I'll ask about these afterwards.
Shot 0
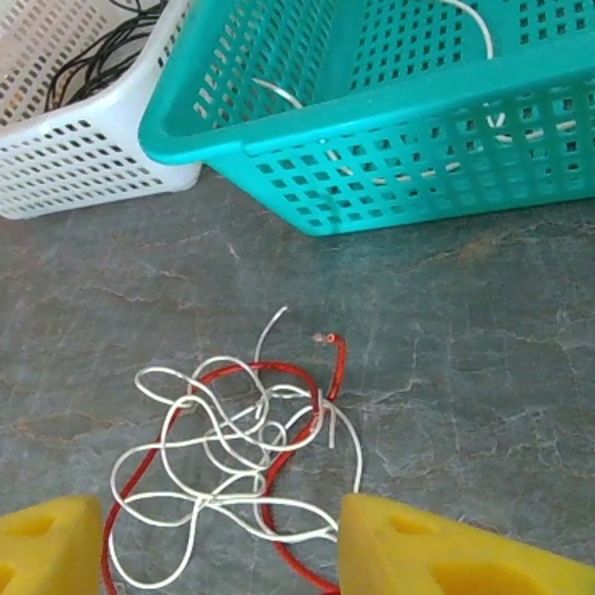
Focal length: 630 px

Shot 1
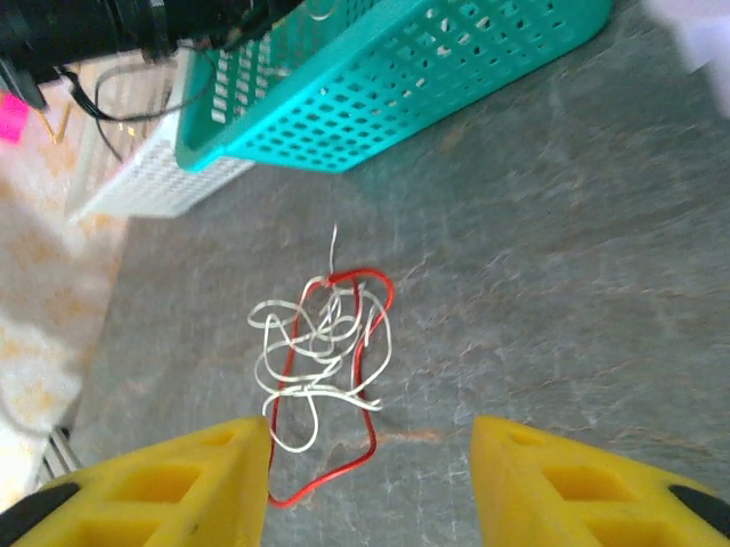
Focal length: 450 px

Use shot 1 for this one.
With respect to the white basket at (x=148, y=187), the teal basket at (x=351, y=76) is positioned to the right in the frame.
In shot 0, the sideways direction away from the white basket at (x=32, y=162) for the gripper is right.
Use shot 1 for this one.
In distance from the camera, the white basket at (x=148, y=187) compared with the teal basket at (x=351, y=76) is farther.
